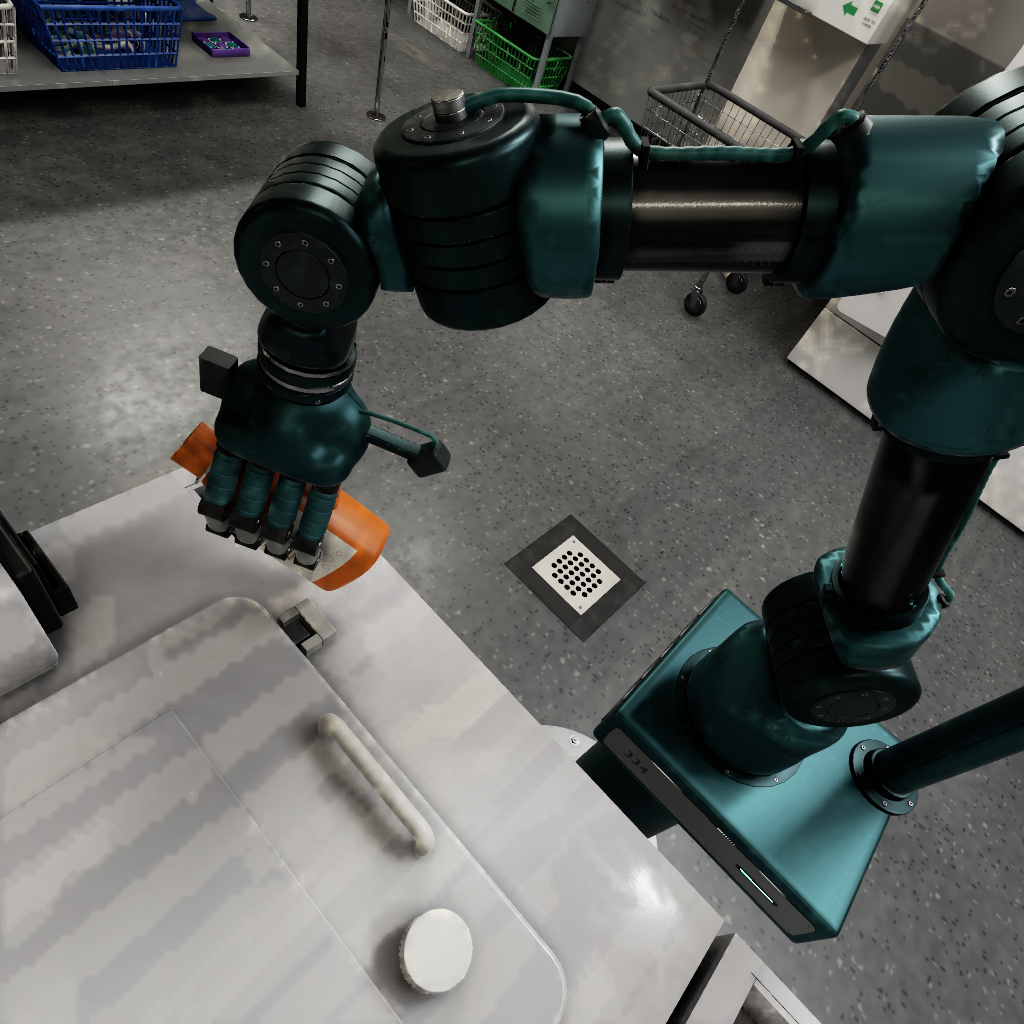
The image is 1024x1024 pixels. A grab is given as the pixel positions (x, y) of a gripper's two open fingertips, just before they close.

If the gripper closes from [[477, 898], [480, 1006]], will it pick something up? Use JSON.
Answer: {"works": false, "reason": "slips"}

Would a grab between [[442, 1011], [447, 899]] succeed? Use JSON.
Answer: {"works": true}

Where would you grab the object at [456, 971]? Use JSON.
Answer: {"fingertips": [[416, 899], [450, 1008]]}

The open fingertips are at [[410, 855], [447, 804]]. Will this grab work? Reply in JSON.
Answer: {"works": false, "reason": "off_balance"}

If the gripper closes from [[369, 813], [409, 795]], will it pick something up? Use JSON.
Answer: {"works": true}

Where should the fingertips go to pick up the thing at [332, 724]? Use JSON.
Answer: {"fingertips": [[355, 800], [391, 769]]}

